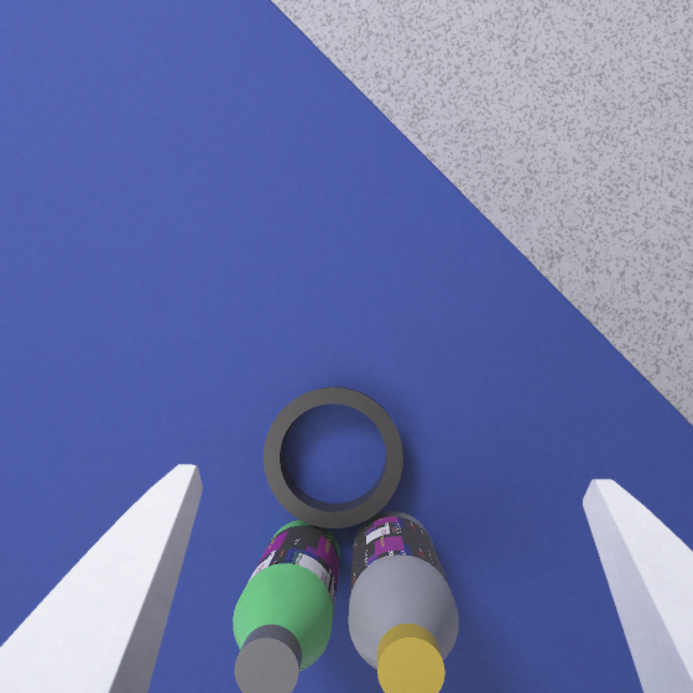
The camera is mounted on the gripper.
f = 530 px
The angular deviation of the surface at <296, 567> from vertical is 0 degrees.
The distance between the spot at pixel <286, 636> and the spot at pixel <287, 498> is 5 inches.
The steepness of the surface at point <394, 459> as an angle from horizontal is 0 degrees.
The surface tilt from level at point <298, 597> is 64 degrees.
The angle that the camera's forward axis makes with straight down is 3 degrees.
